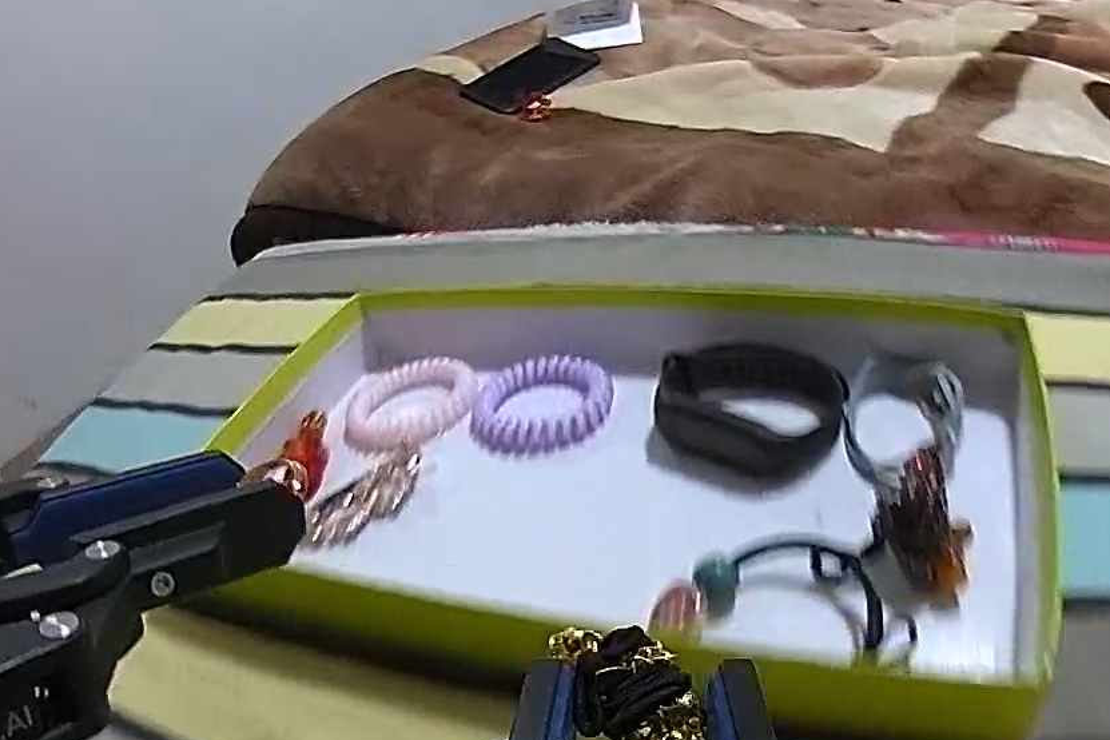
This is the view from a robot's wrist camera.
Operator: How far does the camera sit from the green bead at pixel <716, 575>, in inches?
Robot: 8.7
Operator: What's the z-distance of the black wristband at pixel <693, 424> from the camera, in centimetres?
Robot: 26.4
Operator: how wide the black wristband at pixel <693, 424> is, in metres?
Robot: 0.062
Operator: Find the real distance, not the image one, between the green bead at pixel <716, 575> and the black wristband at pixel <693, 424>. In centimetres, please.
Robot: 6.2
